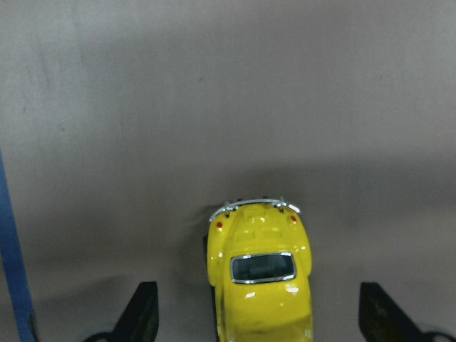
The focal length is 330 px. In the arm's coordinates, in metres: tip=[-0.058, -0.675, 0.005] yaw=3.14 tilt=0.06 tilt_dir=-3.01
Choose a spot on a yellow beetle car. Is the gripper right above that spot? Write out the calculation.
Yellow beetle car: at (258, 256)
Spot straight below the gripper: (255, 290)
Error right in the image ≈ 0.000 m
Error up in the image ≈ 0.025 m
Image right, in the arm's axes = (cos(yaw), sin(yaw)) = (cos(3.14), sin(3.14)) = (-1.000, 0.002)
Image up, in the arm's axes = (-sin(yaw), cos(yaw)) = (-0.002, -1.000)
Move = error right × image right + error up × image up = 0.000 × (-1.000, 0.002) + 0.025 × (-0.002, -1.000) = (0.000, -0.025) m
Goal = tip + move = (-0.058, -0.675) + (0.000, -0.025) = (-0.058, -0.700) m
Length of the move = √(0.000² + (-0.025)²) = 0.025 m
Lined up (within 0.02 m)? 0.025 ≥ 0.02, so no
